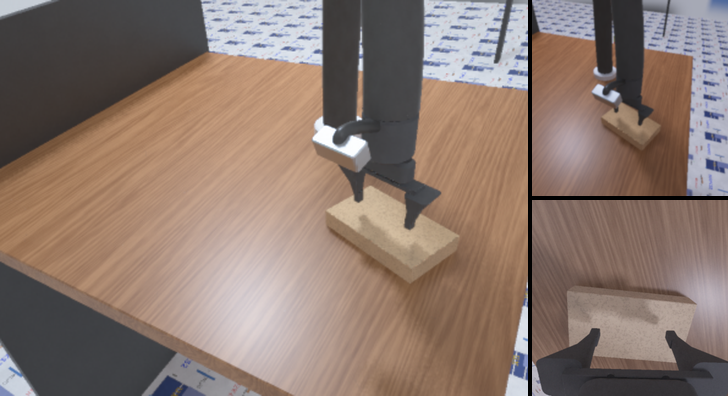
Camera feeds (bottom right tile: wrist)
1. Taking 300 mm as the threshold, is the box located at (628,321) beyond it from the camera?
Nope.
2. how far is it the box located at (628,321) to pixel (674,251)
98 mm.
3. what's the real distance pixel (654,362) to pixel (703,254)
171 mm.
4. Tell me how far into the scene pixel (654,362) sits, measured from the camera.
218 mm.
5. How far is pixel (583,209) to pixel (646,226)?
69 mm.
